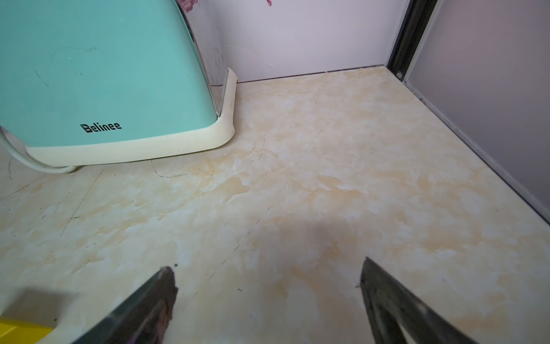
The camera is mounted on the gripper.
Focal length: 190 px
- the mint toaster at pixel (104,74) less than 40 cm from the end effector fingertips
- Yes
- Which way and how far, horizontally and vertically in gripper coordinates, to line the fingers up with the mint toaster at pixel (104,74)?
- 16.3 cm left, 7.9 cm up
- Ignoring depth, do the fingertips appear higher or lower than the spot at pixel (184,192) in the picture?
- Lower
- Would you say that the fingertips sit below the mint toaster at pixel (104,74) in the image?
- Yes
